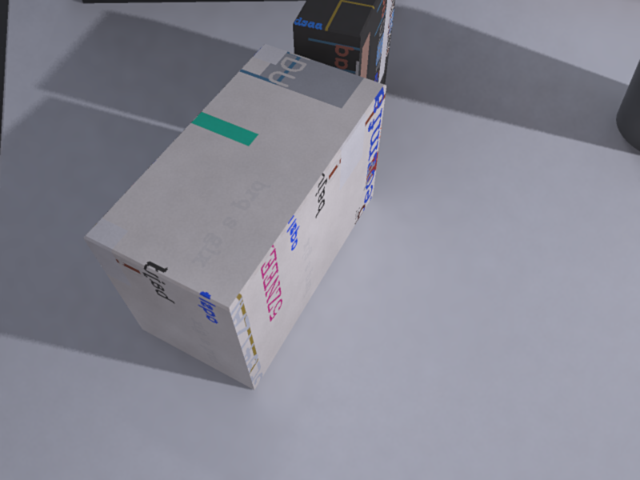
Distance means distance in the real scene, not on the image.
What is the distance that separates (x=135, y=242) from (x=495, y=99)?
0.801 feet

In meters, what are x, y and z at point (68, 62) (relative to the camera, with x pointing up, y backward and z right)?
(0.116, -0.356, -0.165)

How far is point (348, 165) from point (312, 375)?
9.2cm

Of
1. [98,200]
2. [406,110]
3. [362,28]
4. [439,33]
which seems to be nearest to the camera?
[362,28]

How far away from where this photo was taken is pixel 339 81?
0.231 metres

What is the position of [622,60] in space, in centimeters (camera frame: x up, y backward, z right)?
(11.8, -35.6, 19.8)

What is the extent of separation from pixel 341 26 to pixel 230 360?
148 mm

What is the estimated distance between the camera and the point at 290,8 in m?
0.389

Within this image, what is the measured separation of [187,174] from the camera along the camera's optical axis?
0.202 metres

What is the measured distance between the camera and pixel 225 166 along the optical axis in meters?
0.204

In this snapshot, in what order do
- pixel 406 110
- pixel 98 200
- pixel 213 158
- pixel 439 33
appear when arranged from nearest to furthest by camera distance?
pixel 213 158 < pixel 98 200 < pixel 406 110 < pixel 439 33

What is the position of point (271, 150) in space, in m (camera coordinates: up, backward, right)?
(0.035, -0.209, -0.019)

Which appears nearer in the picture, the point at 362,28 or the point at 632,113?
the point at 362,28

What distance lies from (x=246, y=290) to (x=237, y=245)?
17 mm

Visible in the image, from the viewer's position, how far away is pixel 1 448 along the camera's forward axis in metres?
0.221

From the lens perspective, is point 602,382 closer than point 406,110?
Yes

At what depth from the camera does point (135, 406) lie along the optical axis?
0.230 m

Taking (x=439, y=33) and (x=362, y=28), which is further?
(x=439, y=33)

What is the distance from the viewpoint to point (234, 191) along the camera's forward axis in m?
0.197

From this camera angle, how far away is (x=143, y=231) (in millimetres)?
188

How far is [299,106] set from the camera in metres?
0.223

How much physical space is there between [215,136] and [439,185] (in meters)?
0.136
